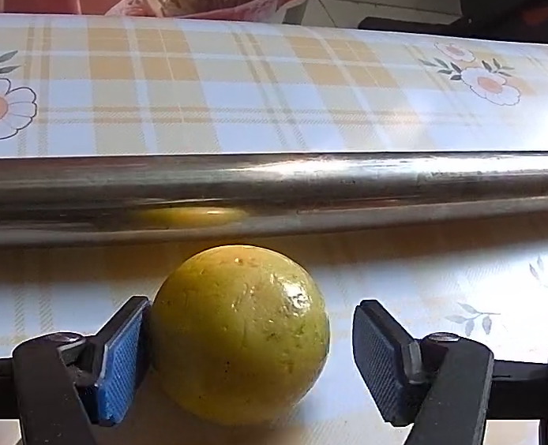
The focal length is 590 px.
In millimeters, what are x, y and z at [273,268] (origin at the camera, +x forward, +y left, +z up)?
(143, 0, -11)

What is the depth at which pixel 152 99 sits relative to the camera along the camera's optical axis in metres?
0.24

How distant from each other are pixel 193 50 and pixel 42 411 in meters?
0.23

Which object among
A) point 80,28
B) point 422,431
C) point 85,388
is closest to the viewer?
point 422,431

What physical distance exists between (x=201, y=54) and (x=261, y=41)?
4.0cm

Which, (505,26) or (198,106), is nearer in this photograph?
(198,106)

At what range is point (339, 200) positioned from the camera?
0.20 m

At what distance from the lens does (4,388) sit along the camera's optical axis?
93mm

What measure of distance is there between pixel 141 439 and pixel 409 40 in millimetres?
283

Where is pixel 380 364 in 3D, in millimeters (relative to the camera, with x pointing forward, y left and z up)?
(123, -23, -31)

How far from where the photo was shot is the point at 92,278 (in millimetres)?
176

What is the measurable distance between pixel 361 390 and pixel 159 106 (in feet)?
0.46

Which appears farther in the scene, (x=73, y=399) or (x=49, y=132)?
(x=49, y=132)

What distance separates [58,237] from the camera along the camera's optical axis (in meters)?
0.17

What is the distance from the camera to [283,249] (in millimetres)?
203

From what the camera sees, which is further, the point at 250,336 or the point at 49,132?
the point at 49,132

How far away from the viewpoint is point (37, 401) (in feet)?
0.27

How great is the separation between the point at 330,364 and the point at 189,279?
0.202 feet

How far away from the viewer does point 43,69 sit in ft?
0.78

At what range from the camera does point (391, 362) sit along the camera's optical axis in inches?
4.58

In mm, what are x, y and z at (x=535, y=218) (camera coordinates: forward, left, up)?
(251, -119, 0)

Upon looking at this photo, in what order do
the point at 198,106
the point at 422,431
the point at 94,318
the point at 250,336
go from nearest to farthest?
the point at 422,431
the point at 250,336
the point at 94,318
the point at 198,106

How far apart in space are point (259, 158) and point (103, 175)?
0.05 metres
